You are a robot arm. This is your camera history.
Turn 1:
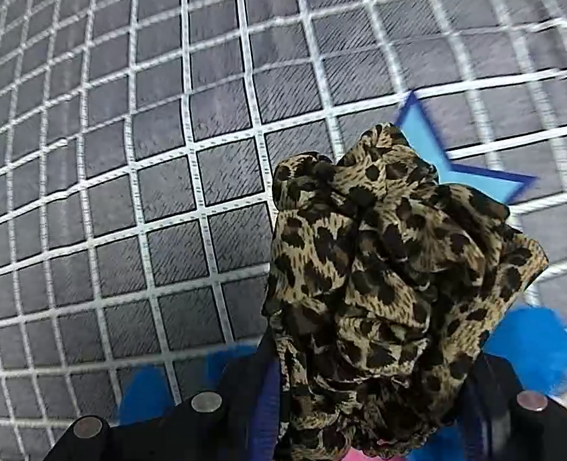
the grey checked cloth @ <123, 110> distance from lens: 263 millimetres
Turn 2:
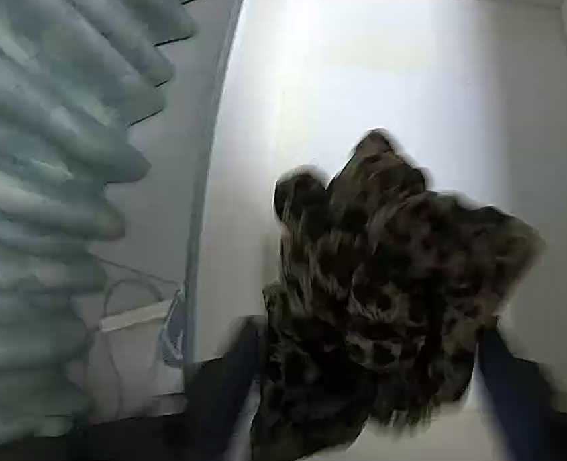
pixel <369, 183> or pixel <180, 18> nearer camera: pixel <369, 183>
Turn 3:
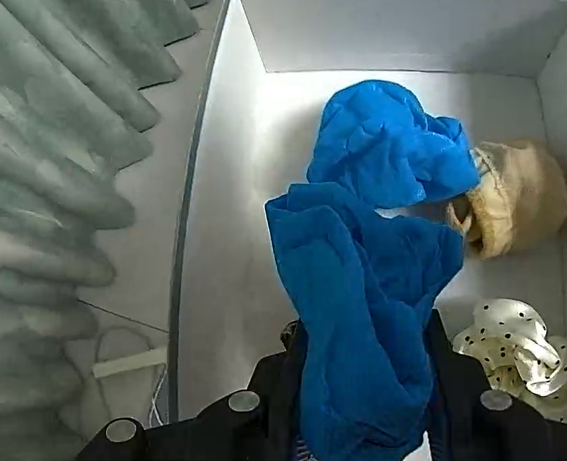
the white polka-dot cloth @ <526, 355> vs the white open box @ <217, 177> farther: the white open box
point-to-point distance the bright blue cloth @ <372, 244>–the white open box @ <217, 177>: 117 millimetres
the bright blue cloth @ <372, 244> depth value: 105 millimetres
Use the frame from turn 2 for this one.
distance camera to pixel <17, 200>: 594 millimetres
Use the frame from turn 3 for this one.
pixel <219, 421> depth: 75 millimetres
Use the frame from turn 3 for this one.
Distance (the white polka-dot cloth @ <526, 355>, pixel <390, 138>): 122 millimetres
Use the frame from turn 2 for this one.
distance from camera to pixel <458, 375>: 93 millimetres
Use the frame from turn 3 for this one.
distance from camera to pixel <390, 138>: 191 millimetres
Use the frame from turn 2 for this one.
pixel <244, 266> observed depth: 199 millimetres
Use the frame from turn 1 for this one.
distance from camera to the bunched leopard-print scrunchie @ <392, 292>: 86 millimetres
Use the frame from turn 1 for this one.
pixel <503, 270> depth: 88 millimetres
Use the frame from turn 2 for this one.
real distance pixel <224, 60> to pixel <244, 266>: 95 millimetres
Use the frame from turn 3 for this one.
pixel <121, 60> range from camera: 822 millimetres
